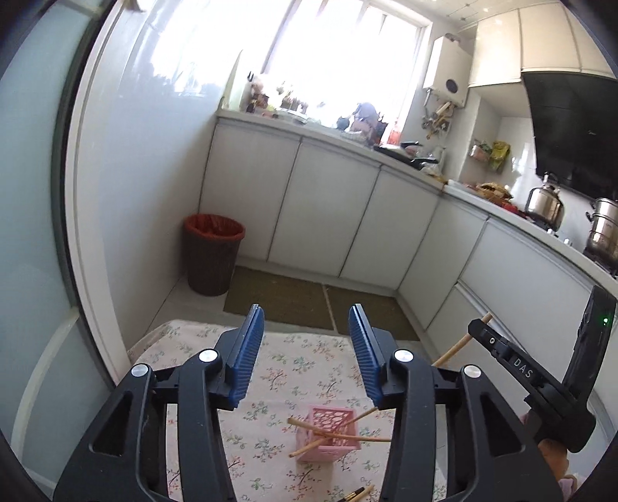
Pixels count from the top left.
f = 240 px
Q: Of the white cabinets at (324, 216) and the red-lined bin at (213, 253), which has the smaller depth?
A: the red-lined bin
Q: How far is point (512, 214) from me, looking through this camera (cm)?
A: 65.8cm
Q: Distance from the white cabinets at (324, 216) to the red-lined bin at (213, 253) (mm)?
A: 560mm
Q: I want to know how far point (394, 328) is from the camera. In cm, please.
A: 118.1cm
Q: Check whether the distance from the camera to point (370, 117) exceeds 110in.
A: nope
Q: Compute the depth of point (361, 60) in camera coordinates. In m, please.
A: 1.341m
